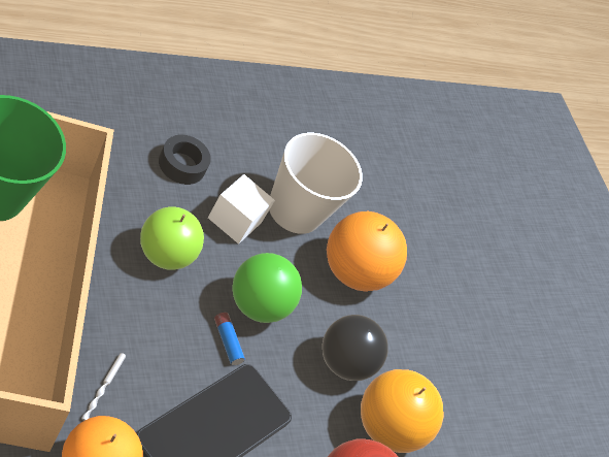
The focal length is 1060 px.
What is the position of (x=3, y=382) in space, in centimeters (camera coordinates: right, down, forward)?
(-25.3, 12.9, 88.4)

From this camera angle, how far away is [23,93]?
108.2 centimetres

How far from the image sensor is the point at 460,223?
1.225 metres

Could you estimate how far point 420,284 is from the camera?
1145 millimetres

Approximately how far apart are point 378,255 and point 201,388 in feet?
0.732

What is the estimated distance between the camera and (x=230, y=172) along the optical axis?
3.709 feet

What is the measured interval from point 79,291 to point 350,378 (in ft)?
0.895

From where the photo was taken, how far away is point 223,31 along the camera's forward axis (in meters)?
2.666

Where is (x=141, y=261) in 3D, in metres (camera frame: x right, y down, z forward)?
(-0.157, 0.032, 1.017)

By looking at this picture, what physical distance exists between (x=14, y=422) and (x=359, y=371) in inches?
12.80

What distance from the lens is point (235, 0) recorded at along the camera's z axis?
9.041 ft

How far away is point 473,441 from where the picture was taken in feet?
3.440

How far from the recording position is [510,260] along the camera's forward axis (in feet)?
4.007

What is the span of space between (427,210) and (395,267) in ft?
0.562

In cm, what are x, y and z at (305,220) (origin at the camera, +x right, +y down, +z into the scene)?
(0.1, -0.8, 109.2)

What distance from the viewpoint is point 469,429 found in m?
1.055
